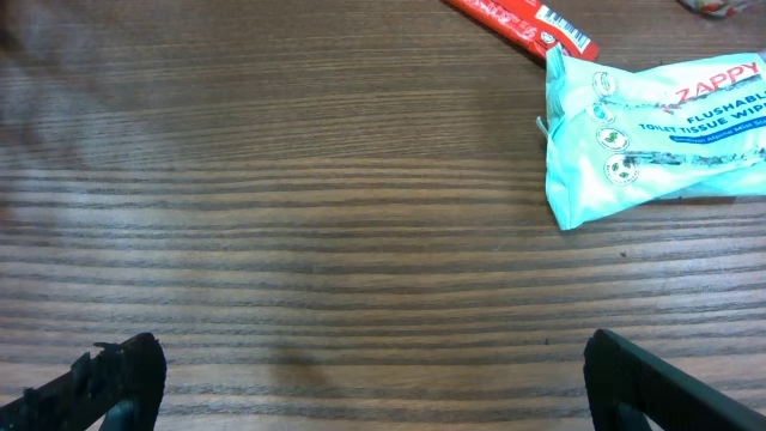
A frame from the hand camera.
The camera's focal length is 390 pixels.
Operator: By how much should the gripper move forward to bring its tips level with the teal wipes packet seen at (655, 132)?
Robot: 4.0in
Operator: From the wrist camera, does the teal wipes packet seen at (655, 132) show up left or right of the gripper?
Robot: right
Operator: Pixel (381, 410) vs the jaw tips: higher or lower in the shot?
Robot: lower
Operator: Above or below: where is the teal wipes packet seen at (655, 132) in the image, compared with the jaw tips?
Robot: above
